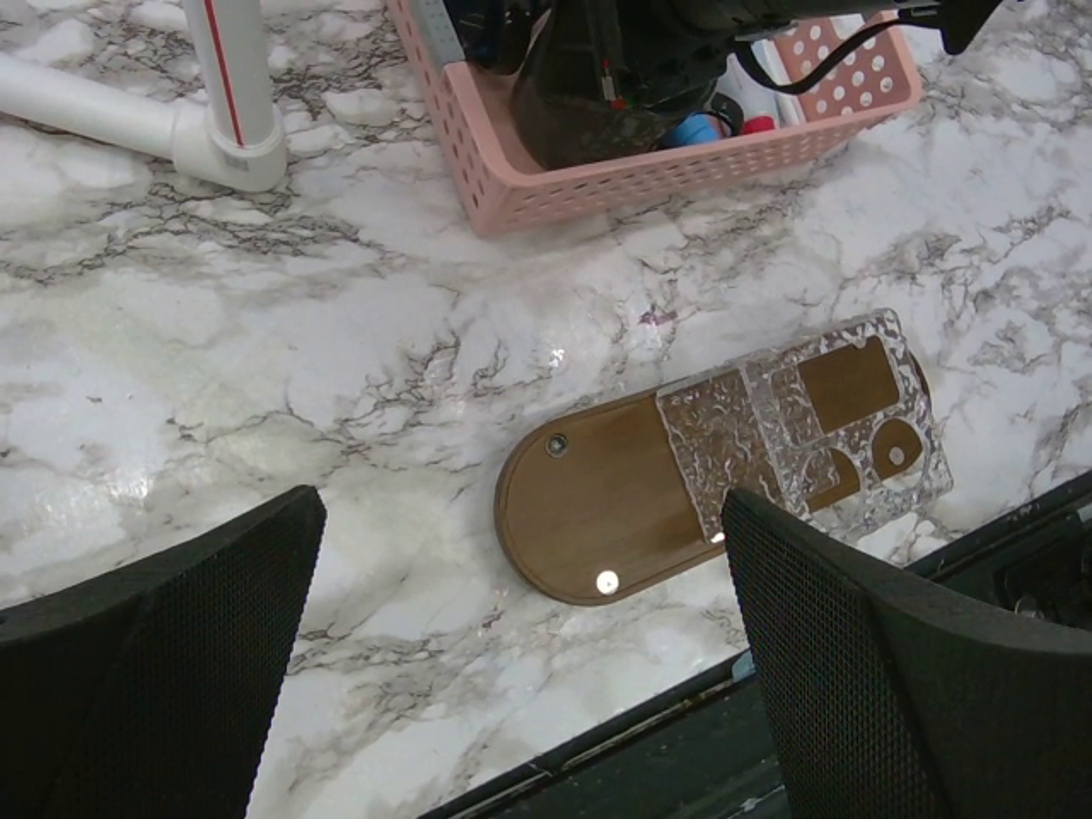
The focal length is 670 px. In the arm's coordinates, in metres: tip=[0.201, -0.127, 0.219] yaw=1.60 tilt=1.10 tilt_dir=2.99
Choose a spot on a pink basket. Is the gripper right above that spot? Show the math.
Pink basket: pixel (505, 191)
Where the gripper would land: (402, 531)
Offset right in the picture ≈ 0.032 m
Offset up in the picture ≈ 0.154 m
Picture right, in the arm's axes = (cos(yaw), sin(yaw)) = (cos(1.60), sin(1.60)) = (-0.029, 1.000)
Picture up, in the arm's axes = (-sin(yaw), cos(yaw)) = (-1.000, -0.029)
Move = offset right × picture right + offset up × picture up = 0.032 × (-0.029, 1.000) + 0.154 × (-1.000, -0.029) = (-0.155, 0.028) m
Target = tip + move = (0.201, -0.127) + (-0.155, 0.028) = (0.046, -0.099) m
Length of the move = √((-0.155)² + 0.028²) = 0.158 m
Lined up (within 0.02 m)? 0.158 ≥ 0.02, so no
